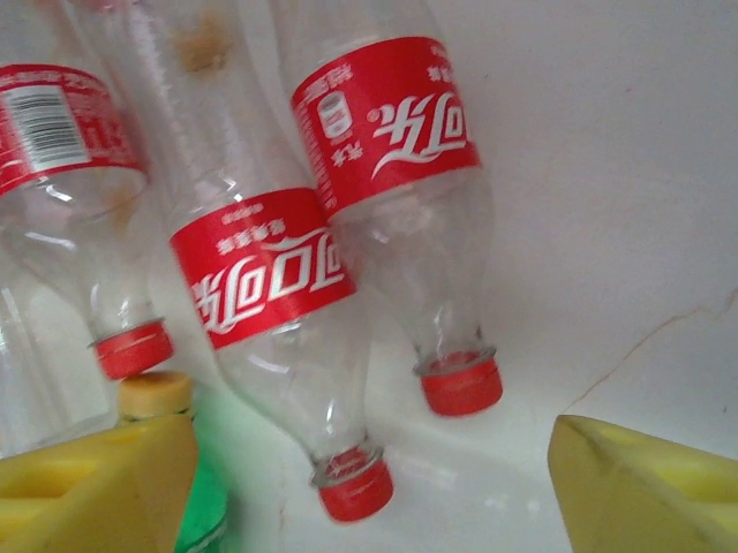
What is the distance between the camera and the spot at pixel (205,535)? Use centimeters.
~19.3 centimeters.
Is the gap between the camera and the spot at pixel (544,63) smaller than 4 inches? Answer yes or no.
No.
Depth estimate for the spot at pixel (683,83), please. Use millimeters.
~178 millimeters.
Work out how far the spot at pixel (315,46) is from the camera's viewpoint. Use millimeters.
~147 millimeters.
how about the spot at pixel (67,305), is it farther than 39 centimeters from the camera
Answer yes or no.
No.
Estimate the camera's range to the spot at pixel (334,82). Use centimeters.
~14.4 centimeters.
